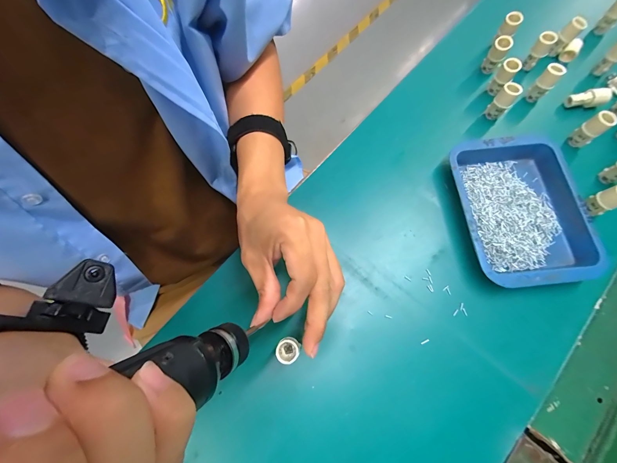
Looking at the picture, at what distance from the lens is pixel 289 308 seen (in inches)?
8.08

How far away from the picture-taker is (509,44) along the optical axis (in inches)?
12.81

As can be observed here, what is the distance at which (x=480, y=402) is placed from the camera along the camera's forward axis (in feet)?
0.833

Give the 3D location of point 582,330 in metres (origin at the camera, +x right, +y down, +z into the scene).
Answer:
(0.262, 0.094, 0.269)

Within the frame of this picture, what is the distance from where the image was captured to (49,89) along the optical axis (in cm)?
17.4

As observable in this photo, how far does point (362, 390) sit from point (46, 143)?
324 millimetres

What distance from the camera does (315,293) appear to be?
8.17 inches

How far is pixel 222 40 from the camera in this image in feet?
0.801

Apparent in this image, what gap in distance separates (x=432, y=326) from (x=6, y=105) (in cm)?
35.8

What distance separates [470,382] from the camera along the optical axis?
0.259m

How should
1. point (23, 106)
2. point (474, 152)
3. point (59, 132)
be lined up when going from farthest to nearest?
point (474, 152)
point (59, 132)
point (23, 106)

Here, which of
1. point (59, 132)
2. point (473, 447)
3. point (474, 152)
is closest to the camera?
point (59, 132)

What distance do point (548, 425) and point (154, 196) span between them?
0.422 m

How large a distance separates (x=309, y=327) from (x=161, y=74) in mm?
208

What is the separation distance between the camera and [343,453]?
257mm

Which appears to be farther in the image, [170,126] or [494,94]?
[494,94]

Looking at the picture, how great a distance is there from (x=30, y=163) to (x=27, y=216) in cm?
5.3

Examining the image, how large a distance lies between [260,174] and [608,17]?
49.6cm

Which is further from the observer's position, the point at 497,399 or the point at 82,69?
the point at 497,399

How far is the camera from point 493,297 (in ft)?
0.904

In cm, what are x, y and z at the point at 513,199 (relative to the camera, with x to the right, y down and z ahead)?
(21.9, -3.5, 30.2)

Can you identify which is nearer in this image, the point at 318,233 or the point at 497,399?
the point at 318,233

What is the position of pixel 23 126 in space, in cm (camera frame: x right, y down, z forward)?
(-18.0, -6.6, 17.8)
